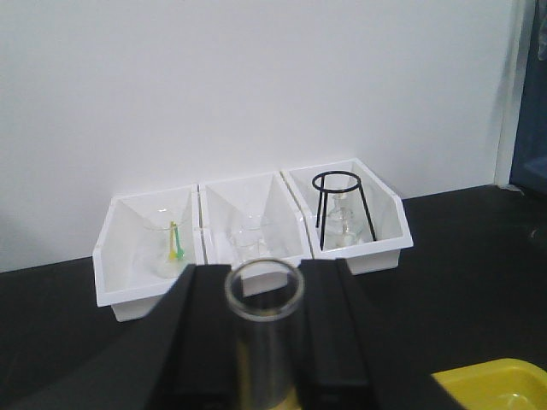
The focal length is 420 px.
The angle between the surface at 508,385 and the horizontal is 72 deg.
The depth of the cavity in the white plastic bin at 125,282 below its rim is 104 millimetres.
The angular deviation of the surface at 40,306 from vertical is 90 deg.
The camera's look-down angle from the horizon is 28 deg.
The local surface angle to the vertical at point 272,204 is 16 deg.
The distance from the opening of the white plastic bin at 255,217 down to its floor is 102 millimetres.
